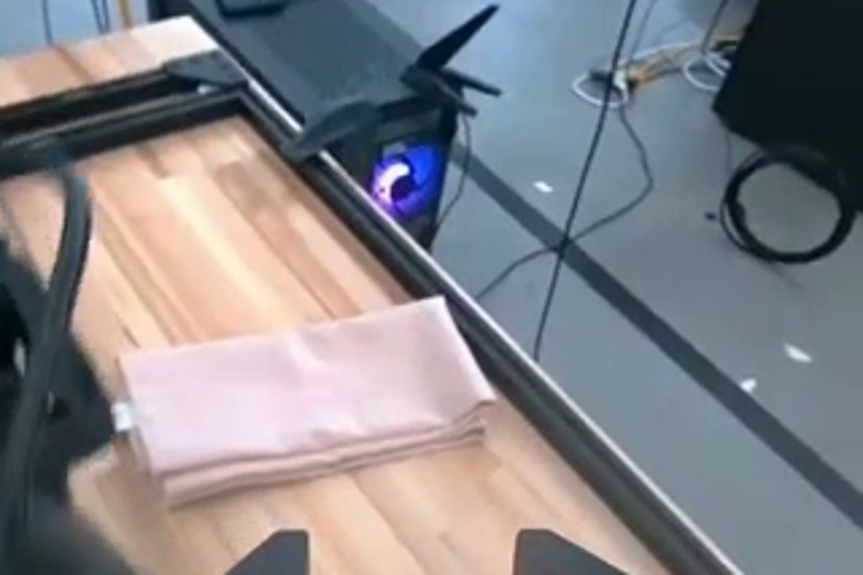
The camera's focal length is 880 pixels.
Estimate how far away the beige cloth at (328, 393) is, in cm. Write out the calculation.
Actual span ≈ 22.6 cm
Edge pixels: (137, 431), (475, 365)
Span in pixels = sqrt((475 - 137)^2 + (431 - 365)^2) = 344 px
Depth = focal length * actual span / span in pixels = 880 * 22.6 / 344 = 57.8 cm
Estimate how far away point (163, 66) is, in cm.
81.5
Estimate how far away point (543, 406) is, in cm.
59.1
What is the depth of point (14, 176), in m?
0.70
